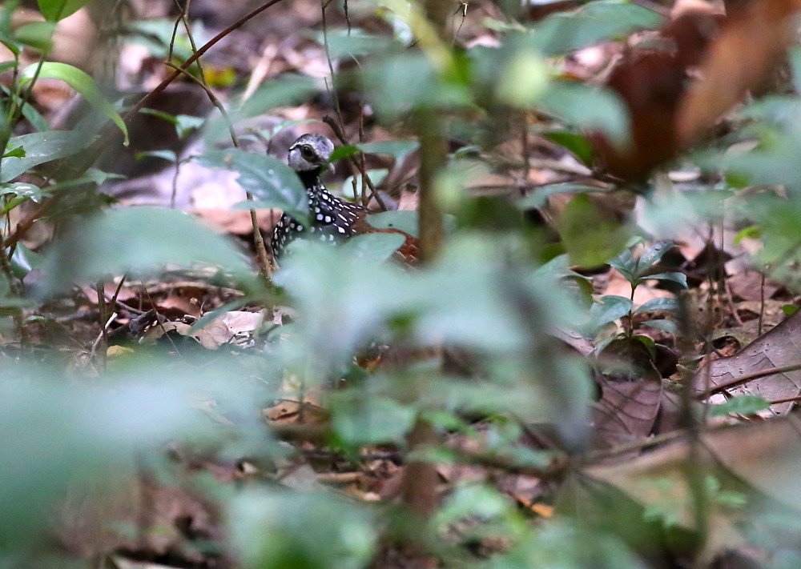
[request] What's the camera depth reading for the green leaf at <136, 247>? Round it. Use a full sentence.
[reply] The camera depth at the green leaf at <136, 247> is 80 centimetres.
